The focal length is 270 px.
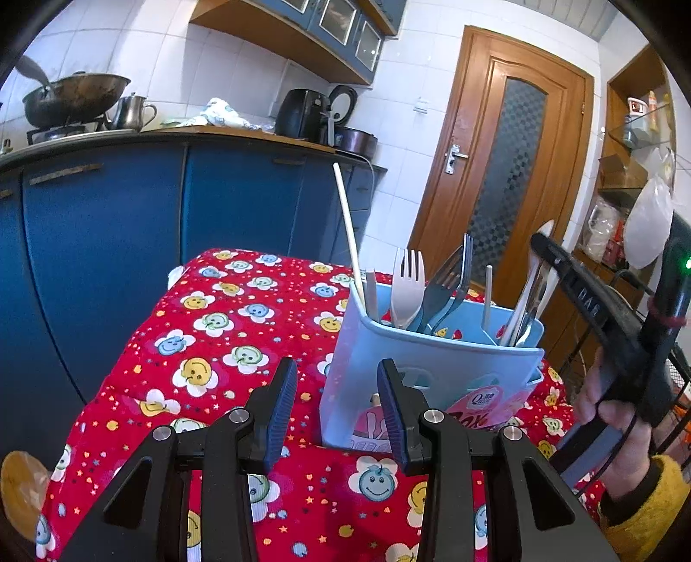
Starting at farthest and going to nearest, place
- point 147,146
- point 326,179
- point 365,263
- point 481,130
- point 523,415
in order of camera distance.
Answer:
1. point 365,263
2. point 481,130
3. point 326,179
4. point 147,146
5. point 523,415

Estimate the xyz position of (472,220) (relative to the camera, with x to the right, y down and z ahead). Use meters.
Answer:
(0.742, -0.426, 1.322)

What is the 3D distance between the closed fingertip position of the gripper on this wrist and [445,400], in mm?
81

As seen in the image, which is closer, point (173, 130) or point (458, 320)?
point (458, 320)

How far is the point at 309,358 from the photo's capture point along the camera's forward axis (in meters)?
0.253

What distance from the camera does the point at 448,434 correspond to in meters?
0.066

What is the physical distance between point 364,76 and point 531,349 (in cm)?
165.8

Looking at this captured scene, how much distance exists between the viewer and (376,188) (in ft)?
4.993

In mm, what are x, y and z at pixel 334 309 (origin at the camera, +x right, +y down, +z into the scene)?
(-7, 17, 339)

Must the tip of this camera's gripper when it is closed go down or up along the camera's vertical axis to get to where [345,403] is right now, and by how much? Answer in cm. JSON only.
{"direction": "down", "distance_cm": 3.3}

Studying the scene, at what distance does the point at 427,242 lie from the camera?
58.06 inches

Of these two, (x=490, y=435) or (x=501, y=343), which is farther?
(x=501, y=343)

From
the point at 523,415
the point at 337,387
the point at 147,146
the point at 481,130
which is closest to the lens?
the point at 337,387

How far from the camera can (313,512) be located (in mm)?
124

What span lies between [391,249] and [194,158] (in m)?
1.313

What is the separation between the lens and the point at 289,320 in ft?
0.974

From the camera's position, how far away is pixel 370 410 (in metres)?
0.152

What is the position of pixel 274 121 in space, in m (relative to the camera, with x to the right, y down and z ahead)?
(-0.353, -0.938, 1.177)

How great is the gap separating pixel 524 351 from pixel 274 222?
0.832 meters

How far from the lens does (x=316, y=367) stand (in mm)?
245

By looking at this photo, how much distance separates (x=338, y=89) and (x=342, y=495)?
5.366 ft

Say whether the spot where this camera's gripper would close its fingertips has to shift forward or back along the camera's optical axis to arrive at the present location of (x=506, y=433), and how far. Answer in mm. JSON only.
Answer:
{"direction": "back", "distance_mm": 69}

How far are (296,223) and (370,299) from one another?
0.870 m

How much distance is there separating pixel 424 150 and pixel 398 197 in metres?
0.330

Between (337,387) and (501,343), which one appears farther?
(501,343)

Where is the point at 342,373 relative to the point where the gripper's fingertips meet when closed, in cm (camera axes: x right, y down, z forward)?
(0.2, 1.3, 3.0)

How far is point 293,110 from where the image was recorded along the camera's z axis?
3.212 ft
